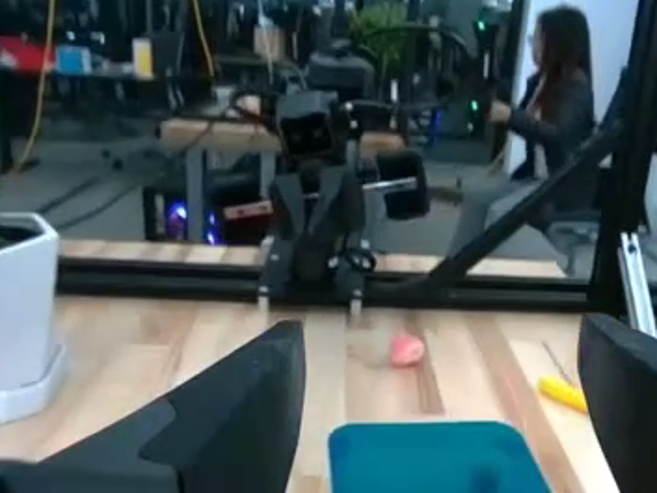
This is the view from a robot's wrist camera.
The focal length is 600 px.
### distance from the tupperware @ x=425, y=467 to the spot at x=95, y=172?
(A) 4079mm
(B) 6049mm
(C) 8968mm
(A)

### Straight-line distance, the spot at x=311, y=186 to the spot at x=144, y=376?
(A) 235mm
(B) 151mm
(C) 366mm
(A)

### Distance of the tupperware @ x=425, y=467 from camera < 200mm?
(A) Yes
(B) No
(B)

